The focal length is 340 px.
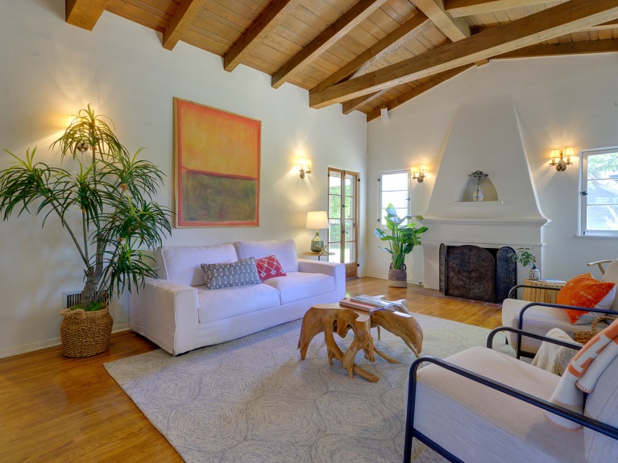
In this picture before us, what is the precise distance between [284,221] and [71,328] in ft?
10.0

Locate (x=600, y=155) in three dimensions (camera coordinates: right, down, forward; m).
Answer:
(3.91, -1.04, 4.68)

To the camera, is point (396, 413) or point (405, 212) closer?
point (396, 413)

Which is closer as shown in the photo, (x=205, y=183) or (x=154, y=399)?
(x=154, y=399)

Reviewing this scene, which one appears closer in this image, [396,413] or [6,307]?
[396,413]

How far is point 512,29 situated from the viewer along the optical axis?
11.8 ft

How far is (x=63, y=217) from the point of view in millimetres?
2878

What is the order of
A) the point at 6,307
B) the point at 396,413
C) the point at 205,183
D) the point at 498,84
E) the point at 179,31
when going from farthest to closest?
the point at 498,84
the point at 205,183
the point at 179,31
the point at 6,307
the point at 396,413

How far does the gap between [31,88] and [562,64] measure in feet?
21.1

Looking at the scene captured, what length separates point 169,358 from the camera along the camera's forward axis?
286 cm

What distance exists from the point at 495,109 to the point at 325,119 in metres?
2.64

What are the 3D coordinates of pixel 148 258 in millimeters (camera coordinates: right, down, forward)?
(-1734, 290, 3572)

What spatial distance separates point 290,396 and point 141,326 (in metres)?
1.87

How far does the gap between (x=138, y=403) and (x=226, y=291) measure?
123 centimetres

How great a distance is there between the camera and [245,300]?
3296mm

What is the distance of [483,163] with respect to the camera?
17.4ft

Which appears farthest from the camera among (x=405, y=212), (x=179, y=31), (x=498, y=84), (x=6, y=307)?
(x=405, y=212)

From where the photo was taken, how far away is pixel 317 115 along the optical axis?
222 inches

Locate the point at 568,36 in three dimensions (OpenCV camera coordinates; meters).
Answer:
(3.47, -2.63, 4.60)

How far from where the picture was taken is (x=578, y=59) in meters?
4.71

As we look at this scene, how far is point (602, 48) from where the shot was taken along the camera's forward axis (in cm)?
449

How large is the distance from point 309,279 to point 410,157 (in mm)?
3464

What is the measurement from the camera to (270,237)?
4973mm
